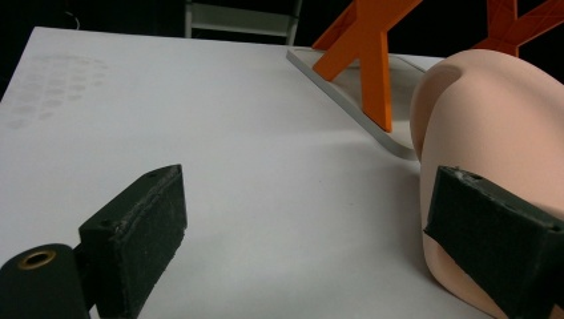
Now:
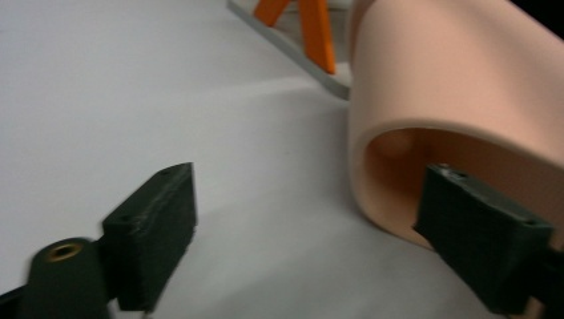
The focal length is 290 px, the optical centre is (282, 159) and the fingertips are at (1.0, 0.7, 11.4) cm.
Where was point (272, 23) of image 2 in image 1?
[331, 77]
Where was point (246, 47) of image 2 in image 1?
[306, 97]
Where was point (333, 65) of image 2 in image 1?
[390, 124]
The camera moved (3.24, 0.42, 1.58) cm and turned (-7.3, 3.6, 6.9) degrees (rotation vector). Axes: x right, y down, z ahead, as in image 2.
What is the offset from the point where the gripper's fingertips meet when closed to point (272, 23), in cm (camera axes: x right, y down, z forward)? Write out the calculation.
Match in image 1: (331, 77)
Lens distortion: small
Without the rotation = (331, 77) rotated by (7.3, -3.6, -6.9) degrees = (301, 32)
Disparity in x = 301 - 272 = 29 px
Pixels from centre = 301 - 282 = 19 px
Depth = (focal length * move right - pixels from centre * move ahead) / disparity = (290 * 3.24 - 19 * 1.58) / 29 = (939.6 - 30.02) / 29 = 909.58 / 29 = 31.4 cm
Right of the camera ~ -1.1 cm
Down from the camera ~ -14.9 cm
Offset = (right, down, depth) - fingertips = (-1.1, -14.9, 31.4) - (1.0, 0.7, 11.4) = (-2.1, -15.6, 20.0) cm
Would closing now pinch that exact spot? no
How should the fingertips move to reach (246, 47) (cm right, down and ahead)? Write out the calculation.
Match in image 1: (306, 97)
Lens distortion: small
Without the rotation = (306, 97) rotated by (7.3, -3.6, -6.9) degrees = (278, 56)
Disparity in x = 278 - 246 = 32 px
Pixels from centre = 278 - 282 = -4 px
Depth = (focal length * move right - pixels from centre * move ahead) / disparity = (290 * 3.24 - (-4) * 1.58) / 32 = (939.6 - (-6.32)) / 32 = 945.92 / 32 = 29.6 cm
Right of the camera ~ -3.6 cm
Down from the camera ~ -11.6 cm
Offset = (right, down, depth) - fingertips = (-3.6, -11.6, 29.6) - (1.0, 0.7, 11.4) = (-4.6, -12.3, 18.2) cm
Would closing now pinch that exact spot? no
